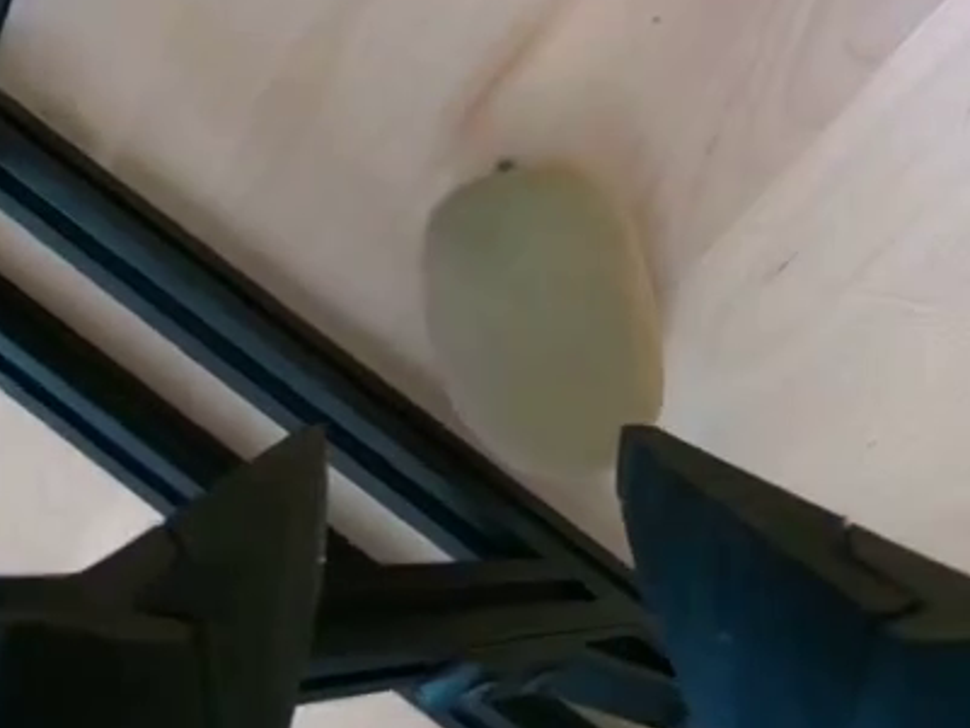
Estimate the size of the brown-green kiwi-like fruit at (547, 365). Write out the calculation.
Real size ≈ 6.4 cm
Opposite edges: (524, 167), (560, 472)
Size in pixels = sqrt((560 - 524)^2 + (472 - 167)^2) = 307 px
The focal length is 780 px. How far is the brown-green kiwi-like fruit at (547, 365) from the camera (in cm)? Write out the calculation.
Depth = focal length * real size / size in pixels = 780 * 6.4 / 307 = 16.3 cm
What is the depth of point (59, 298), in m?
0.23
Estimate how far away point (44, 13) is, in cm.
21.1
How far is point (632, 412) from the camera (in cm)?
16.5
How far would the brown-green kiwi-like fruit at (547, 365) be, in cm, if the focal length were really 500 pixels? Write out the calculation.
Depth = focal length * real size / size in pixels = 500 * 6.4 / 307 = 10.4 cm
